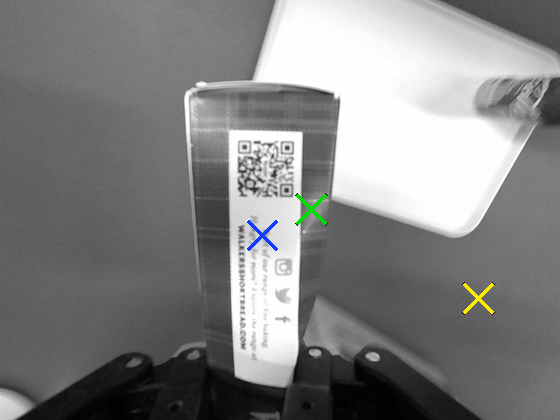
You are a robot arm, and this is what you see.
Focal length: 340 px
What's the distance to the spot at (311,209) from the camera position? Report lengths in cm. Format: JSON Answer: {"value_cm": 9.5}
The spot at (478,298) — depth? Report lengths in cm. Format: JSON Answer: {"value_cm": 57.1}
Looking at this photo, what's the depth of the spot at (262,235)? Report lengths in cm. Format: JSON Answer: {"value_cm": 9.7}
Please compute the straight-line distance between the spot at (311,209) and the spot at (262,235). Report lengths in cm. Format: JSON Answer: {"value_cm": 1.6}
